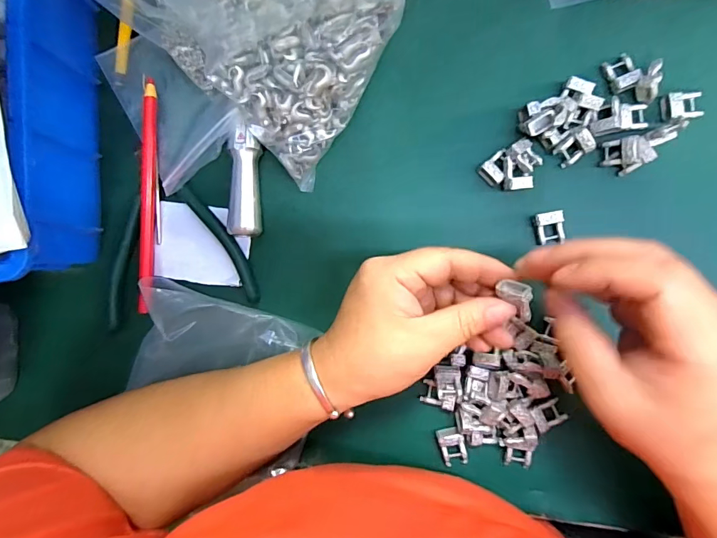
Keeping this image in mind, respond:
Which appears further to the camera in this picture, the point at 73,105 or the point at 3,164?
the point at 73,105

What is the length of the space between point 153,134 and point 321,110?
0.128 metres

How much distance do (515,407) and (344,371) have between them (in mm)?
121

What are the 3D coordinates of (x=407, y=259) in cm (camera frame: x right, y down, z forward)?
(2.5, -0.5, 23.3)

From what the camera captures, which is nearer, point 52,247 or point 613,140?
point 52,247

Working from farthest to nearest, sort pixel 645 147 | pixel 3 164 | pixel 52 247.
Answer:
pixel 645 147 → pixel 52 247 → pixel 3 164

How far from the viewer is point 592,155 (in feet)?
0.967

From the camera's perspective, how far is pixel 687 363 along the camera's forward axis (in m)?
0.182

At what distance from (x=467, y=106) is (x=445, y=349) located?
17.4 cm

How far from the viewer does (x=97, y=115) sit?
12.04 inches

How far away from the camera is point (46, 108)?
249mm

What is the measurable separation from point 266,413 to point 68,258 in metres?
0.177

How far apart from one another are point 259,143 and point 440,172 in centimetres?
12.8

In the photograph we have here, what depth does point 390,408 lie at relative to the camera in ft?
0.997

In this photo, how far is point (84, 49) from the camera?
11.53 inches

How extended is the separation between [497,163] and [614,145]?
7.2 cm

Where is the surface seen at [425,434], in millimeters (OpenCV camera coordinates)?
(45, 114, 300)

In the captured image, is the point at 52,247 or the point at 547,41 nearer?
the point at 52,247

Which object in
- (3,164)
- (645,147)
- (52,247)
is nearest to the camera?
(3,164)

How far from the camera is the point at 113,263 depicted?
309 mm

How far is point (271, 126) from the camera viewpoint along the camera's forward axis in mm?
267

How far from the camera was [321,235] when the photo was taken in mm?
310

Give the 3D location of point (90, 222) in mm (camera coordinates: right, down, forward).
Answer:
(-198, -35, 300)
